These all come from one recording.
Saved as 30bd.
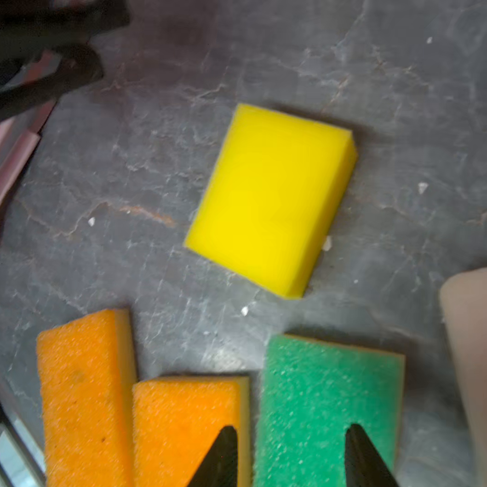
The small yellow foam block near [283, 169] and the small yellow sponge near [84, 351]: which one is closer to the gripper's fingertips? The small yellow foam block
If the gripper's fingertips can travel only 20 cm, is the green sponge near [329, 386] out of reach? No
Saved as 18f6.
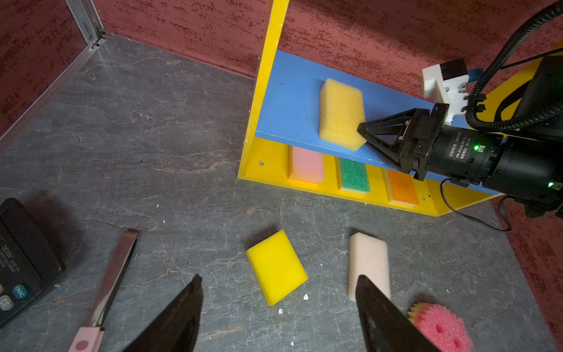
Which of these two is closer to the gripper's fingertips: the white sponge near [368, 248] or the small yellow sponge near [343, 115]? The small yellow sponge
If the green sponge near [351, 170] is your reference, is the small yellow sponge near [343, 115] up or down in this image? Up
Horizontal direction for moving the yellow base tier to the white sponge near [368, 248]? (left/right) Right
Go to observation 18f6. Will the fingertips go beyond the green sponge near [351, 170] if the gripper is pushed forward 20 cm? No
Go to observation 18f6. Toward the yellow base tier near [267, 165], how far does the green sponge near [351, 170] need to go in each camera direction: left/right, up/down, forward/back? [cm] 18.8 cm to the left, 0.9 cm up and 3.2 cm back
